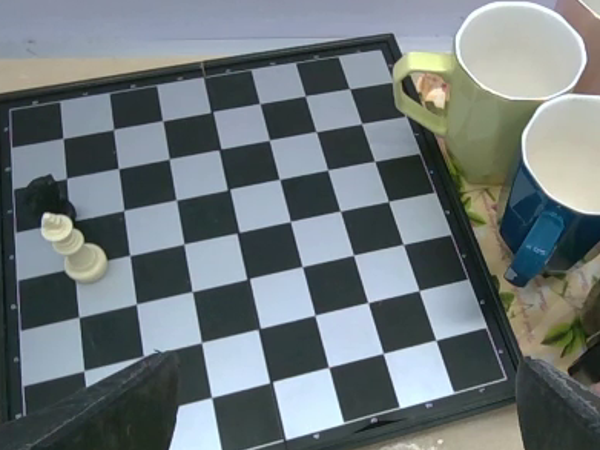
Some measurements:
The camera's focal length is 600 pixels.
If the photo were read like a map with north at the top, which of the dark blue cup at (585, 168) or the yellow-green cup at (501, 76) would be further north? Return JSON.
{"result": "the yellow-green cup"}
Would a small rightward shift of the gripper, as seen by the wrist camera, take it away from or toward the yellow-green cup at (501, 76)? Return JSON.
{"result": "toward"}
